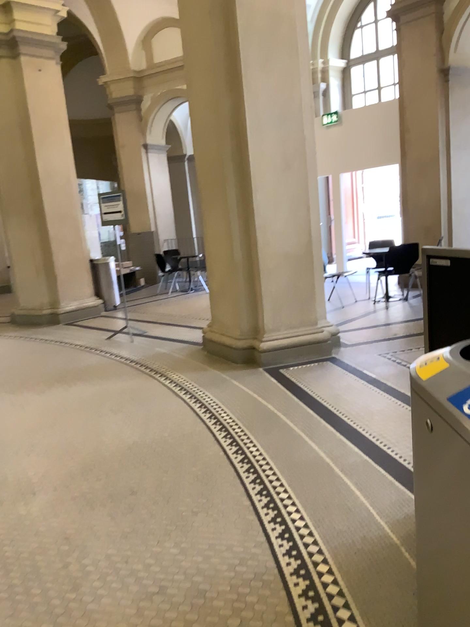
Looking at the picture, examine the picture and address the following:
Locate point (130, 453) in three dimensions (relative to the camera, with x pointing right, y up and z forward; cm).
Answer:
(-66, -88, 325)

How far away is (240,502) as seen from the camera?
2.58m

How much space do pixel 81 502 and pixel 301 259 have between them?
2892 millimetres

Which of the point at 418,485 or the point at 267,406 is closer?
the point at 418,485

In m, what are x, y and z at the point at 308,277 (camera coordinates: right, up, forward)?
(0.67, 0.32, 4.85)

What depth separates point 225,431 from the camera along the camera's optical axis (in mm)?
3449

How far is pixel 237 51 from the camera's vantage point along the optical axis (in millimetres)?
4395

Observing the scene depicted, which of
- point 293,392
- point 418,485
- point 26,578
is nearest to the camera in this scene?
point 418,485

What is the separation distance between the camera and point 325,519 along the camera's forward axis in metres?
2.37

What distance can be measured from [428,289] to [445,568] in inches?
50.5

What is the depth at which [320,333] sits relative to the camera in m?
4.93

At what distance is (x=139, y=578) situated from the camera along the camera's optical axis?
82.3 inches

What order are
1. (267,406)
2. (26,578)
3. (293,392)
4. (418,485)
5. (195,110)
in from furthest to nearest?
(195,110), (293,392), (267,406), (26,578), (418,485)

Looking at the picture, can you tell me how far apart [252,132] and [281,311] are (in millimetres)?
1615

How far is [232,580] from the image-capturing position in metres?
2.03

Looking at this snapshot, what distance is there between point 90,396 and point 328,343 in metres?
2.21

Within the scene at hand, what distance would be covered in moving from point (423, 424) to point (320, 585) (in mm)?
1141

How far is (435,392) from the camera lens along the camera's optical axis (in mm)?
1095

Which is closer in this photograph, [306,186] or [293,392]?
[293,392]

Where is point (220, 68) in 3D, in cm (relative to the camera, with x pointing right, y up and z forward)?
(-14, 214, 459)

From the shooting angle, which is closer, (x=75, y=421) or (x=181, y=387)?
(x=75, y=421)

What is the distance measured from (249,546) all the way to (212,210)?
11.0ft

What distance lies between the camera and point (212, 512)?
2.52 metres
